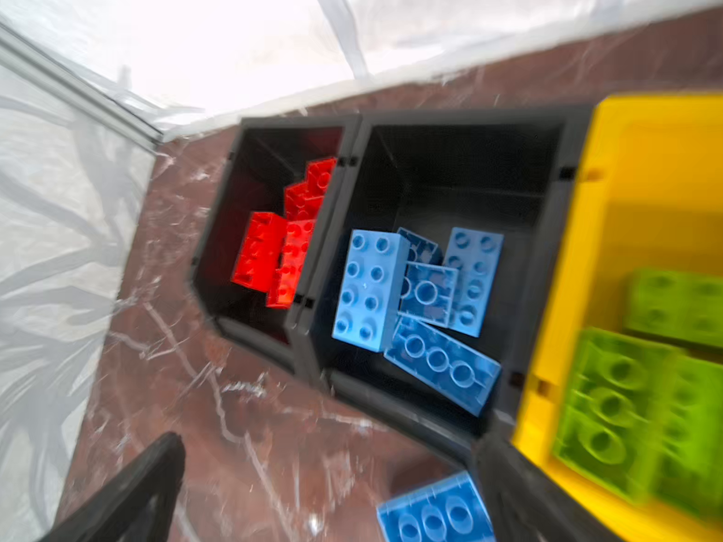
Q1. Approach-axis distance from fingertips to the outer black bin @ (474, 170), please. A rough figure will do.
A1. Estimated 15 centimeters.

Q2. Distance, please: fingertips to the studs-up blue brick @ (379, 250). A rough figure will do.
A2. 12 centimeters in a straight line.

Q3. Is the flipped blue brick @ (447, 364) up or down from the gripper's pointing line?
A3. In the tool frame, pointing straight at the flipped blue brick @ (447, 364) requires the gripper to move down.

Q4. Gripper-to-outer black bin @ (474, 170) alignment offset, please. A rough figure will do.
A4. 10 centimeters to the right and 5 centimeters up, roughly.

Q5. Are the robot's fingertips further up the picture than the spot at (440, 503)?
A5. Yes.

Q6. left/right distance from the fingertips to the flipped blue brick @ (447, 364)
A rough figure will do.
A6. 7 centimeters to the right, roughly.

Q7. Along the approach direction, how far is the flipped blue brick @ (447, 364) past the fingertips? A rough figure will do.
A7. Roughly 9 centimeters ahead of the tips.

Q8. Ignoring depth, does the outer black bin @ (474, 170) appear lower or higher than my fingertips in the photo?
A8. The outer black bin @ (474, 170) is higher in the photo.

